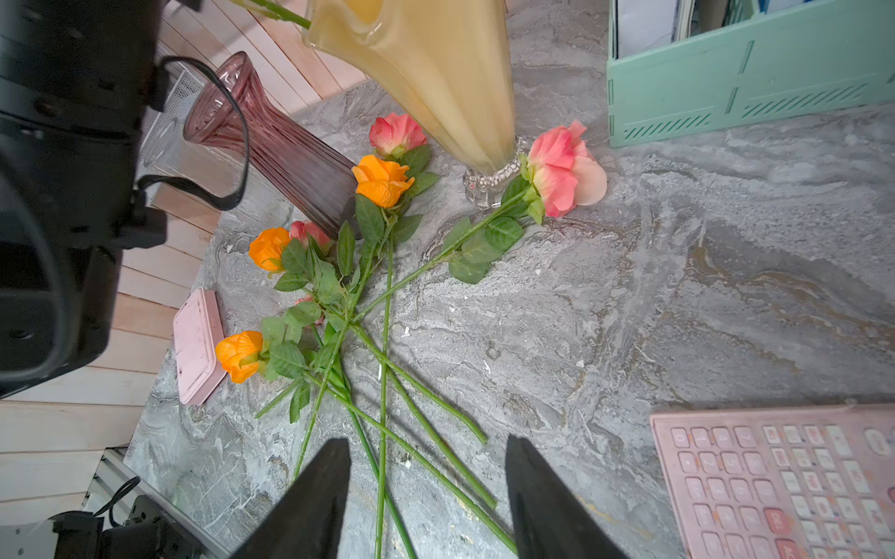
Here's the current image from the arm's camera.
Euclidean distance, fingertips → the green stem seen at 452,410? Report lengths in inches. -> about 8.5 inches
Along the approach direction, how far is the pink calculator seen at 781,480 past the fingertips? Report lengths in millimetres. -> about 51 millimetres
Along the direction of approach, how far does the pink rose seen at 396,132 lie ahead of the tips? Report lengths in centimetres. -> about 39.5 centimetres
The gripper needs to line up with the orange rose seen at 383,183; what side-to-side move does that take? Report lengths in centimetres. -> 5.7 centimetres to the left
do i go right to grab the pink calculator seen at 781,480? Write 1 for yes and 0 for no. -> 1
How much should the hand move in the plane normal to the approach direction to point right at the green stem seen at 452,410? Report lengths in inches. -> 0.8 inches to the right / 6.0 inches down
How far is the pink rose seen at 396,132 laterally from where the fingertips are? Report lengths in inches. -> 1.9 inches to the left
